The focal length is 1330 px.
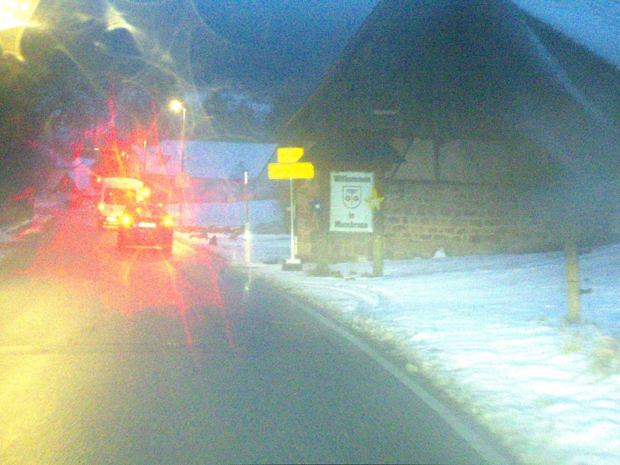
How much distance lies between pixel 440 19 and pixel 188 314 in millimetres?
17730

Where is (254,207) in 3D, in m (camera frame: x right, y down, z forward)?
(-1.29, -0.57, 30.98)

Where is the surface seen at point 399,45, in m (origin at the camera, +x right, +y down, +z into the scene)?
(2.33, -4.81, 34.41)

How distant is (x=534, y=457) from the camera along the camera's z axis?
7.98 meters

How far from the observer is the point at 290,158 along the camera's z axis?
3100cm

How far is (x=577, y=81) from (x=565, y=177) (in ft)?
7.61

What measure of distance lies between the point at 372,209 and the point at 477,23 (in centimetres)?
841

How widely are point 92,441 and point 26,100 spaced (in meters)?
30.9

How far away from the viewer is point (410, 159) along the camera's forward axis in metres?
30.9

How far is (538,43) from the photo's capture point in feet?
106

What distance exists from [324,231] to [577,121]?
6687 mm

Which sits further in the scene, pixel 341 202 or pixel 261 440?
pixel 341 202

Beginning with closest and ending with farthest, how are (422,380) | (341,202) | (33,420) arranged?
(33,420) → (422,380) → (341,202)

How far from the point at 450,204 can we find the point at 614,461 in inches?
1037

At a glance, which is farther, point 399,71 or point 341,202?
point 399,71

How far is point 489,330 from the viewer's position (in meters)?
14.8

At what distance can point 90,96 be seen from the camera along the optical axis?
54632 mm

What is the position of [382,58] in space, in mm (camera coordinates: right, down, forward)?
(1893, -4517, 34689)

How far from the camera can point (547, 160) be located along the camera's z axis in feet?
106

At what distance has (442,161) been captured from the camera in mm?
33872

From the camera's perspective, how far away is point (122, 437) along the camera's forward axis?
27.8 ft

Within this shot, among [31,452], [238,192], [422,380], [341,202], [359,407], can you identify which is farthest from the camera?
[238,192]

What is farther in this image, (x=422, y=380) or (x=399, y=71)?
(x=399, y=71)
